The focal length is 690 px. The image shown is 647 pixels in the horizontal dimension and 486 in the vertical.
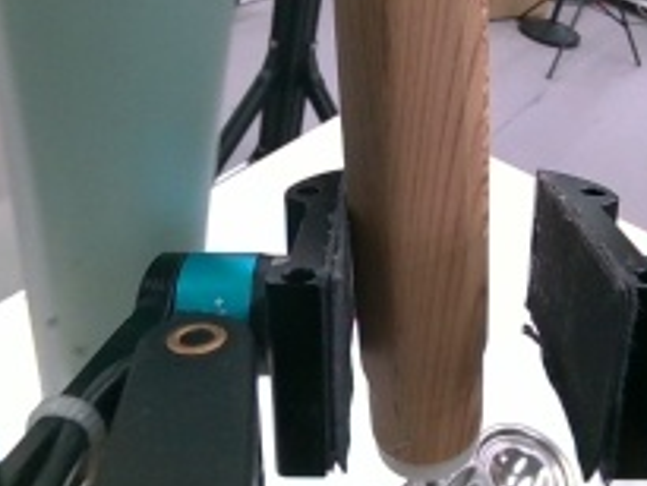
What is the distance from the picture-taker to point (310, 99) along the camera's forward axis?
162.3 cm

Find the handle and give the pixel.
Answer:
[415,134]

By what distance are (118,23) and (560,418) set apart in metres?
0.483

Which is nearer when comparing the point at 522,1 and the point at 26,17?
the point at 26,17

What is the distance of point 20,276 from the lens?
4.527 ft

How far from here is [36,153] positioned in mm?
116

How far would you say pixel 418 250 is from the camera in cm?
8.9

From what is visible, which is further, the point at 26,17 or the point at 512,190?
the point at 512,190

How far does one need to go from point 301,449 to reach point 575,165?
2160 millimetres

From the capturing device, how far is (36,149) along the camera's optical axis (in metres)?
0.116

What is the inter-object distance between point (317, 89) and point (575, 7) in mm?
2103

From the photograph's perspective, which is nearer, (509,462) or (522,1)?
(509,462)

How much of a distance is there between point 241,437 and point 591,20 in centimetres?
356.1

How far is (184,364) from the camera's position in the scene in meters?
0.067

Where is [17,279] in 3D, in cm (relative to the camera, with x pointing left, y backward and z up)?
(58.6, -137.0, -6.7)

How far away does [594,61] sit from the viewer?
276.9 cm

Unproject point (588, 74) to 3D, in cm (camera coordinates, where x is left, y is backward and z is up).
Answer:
(-107.6, -265.5, 68.4)

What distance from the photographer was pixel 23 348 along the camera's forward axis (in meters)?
0.492
